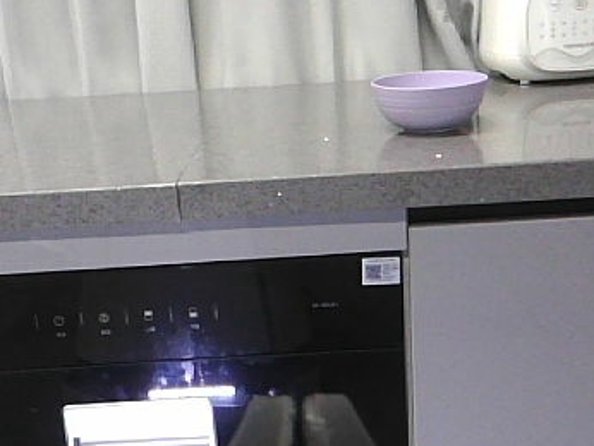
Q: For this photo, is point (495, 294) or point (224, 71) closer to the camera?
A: point (495, 294)
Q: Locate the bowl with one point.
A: (431, 98)
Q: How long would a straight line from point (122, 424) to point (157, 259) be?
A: 20.2 cm
